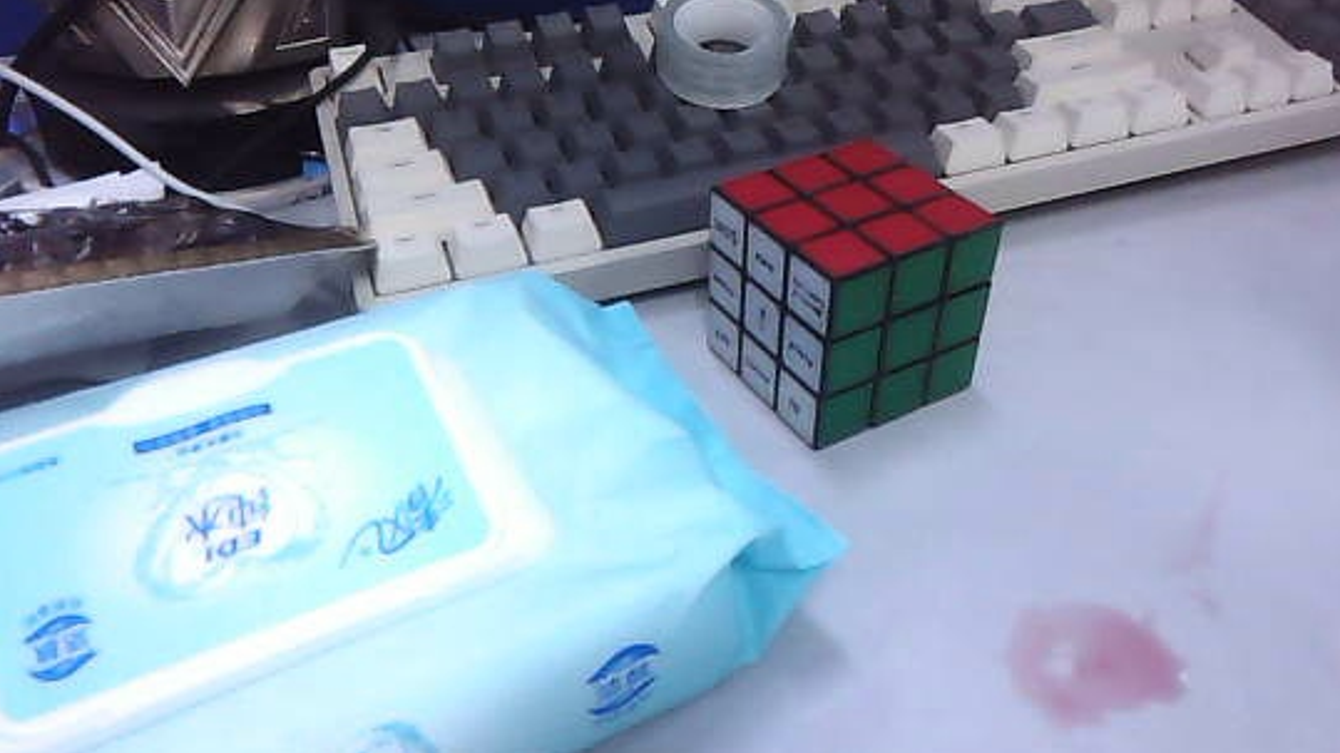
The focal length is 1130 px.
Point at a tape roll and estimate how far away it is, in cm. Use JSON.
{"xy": [722, 48], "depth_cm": 41.1}
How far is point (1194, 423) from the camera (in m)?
0.313
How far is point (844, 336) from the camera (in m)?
0.290
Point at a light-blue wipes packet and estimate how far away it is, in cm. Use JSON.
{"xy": [262, 580], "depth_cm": 20.6}
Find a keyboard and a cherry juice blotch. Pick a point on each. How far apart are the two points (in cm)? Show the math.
Keyboard: pixel (908, 83), depth ~ 39.8 cm
Cherry juice blotch: pixel (1097, 659), depth ~ 25.4 cm
Difference in the image plane ~ 16.2 cm
Depth difference = 39.8 - 25.4 = 14.4 cm
Straight-line distance = sqrt(difference in the image plane**2 + depth difference**2) = sqrt(16.2**2 + 14.4**2) = 21.7 cm
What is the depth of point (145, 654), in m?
0.195
